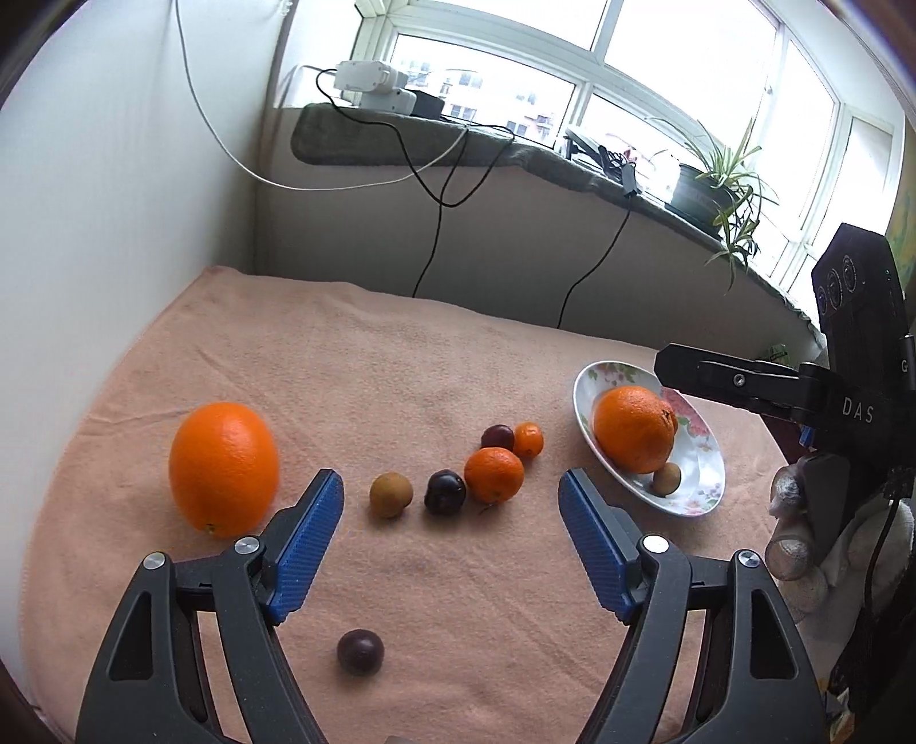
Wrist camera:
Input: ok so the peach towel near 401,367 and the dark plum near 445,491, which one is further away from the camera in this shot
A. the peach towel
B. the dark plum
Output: A. the peach towel
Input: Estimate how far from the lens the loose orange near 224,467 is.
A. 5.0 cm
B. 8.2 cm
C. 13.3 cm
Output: C. 13.3 cm
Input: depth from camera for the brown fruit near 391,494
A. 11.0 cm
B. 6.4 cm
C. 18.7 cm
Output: C. 18.7 cm
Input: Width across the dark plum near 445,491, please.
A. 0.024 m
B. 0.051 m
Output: A. 0.024 m
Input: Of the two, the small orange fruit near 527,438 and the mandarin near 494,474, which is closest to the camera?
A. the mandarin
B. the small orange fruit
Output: A. the mandarin
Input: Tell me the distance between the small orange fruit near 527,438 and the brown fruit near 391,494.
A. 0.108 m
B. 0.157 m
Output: A. 0.108 m
